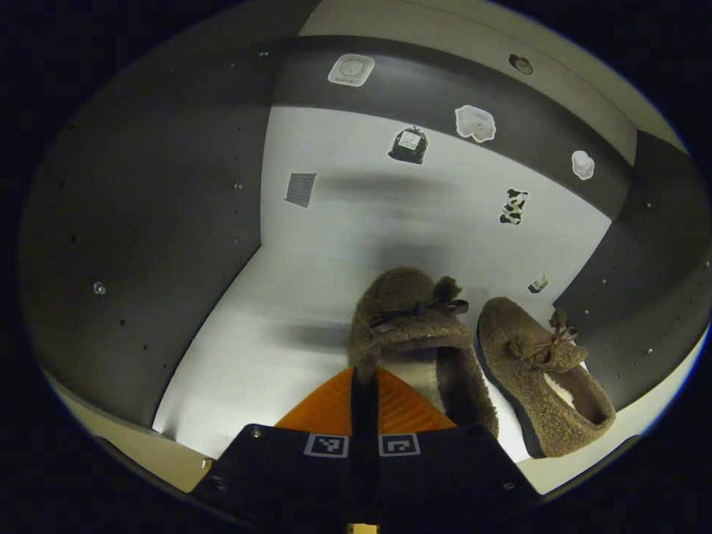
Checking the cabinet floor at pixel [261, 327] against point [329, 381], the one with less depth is point [329, 381].
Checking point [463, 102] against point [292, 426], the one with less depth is point [292, 426].
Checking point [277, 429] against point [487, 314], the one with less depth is point [277, 429].
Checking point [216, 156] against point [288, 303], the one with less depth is point [216, 156].
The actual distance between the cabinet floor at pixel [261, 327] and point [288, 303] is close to 0.040 m.
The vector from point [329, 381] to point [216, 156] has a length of 0.187 m.
